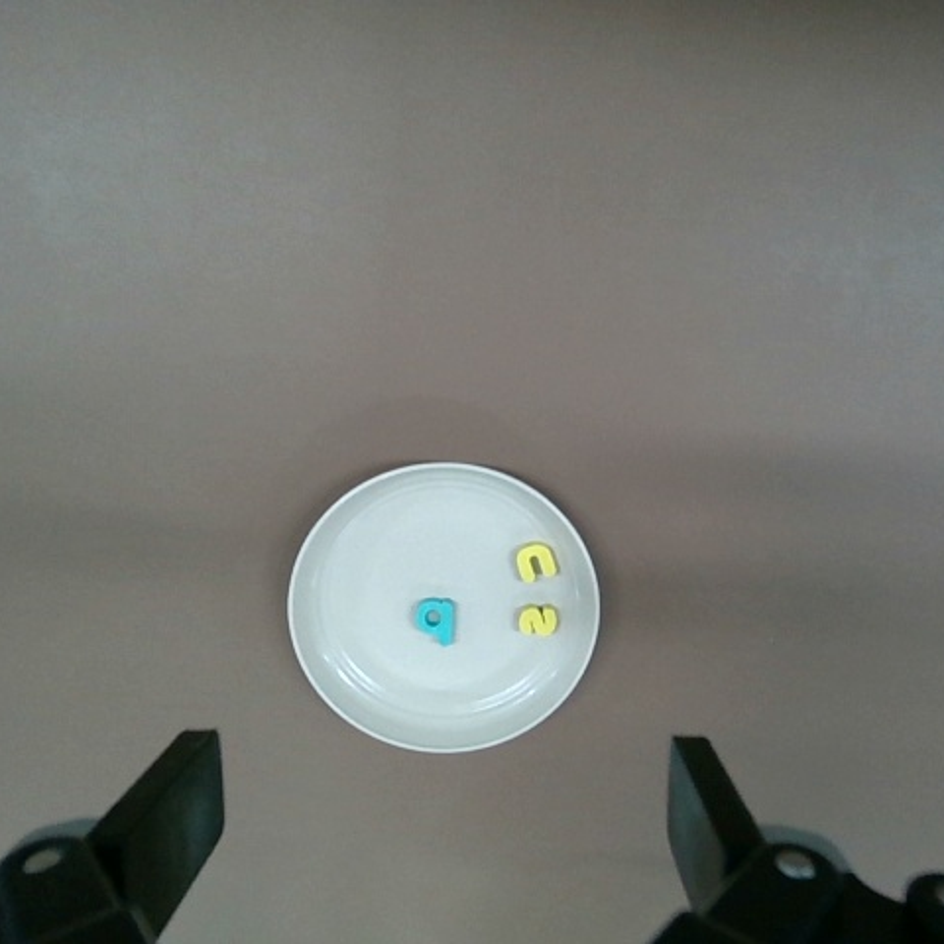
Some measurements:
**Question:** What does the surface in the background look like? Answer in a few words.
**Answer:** A plain brownish-grey surface

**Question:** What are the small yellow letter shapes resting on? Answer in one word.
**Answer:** Plate

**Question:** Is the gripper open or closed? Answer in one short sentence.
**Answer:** The gripper is open.

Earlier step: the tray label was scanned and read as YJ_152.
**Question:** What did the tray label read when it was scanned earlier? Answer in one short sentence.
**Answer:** The tray label read YJ_152.

**Question:** How far are the gripper fingertips from the beige plate seen at (370, 549)?
**Answer:** approx. 34.1cm

